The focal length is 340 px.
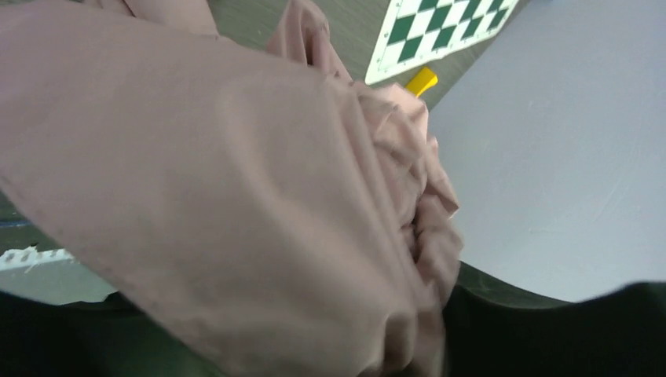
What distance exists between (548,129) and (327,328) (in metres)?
0.70

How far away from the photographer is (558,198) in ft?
2.03

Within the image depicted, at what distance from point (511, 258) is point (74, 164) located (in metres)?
0.73

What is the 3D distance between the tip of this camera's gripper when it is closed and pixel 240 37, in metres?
0.21

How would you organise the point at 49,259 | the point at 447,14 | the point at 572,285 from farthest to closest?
the point at 572,285 → the point at 447,14 → the point at 49,259

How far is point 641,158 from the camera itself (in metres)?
0.56

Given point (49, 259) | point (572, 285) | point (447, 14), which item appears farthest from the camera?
point (572, 285)

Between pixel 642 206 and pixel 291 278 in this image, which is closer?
pixel 291 278

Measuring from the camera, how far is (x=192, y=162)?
75 mm

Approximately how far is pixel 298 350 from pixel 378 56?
0.42 m

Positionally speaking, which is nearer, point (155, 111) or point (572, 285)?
point (155, 111)

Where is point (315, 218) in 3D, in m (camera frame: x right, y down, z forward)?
(-0.004, 0.007, 0.077)

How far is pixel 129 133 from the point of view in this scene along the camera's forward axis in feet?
0.26

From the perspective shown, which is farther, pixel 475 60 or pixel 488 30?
pixel 475 60

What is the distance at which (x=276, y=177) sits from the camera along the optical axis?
7.8 centimetres

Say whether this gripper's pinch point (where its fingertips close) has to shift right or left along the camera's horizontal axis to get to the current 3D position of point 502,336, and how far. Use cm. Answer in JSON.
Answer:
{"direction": "right", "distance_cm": 3.3}

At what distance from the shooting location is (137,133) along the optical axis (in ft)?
0.26

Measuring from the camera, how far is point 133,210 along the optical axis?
7.1 cm

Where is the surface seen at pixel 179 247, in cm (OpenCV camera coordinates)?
(-3.2, 1.2, 7.0)

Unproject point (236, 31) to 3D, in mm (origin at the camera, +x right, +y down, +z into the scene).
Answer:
(-80, -131, 278)

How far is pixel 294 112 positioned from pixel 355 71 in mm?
368

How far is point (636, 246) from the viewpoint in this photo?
56.6 cm

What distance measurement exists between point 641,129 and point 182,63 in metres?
0.72

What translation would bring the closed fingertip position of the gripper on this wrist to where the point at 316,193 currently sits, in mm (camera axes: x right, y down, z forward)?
(-1, -17, -71)

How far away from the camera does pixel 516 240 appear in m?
0.66

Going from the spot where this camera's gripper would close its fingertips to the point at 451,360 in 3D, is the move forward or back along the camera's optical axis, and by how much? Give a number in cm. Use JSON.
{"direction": "back", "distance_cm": 6.6}
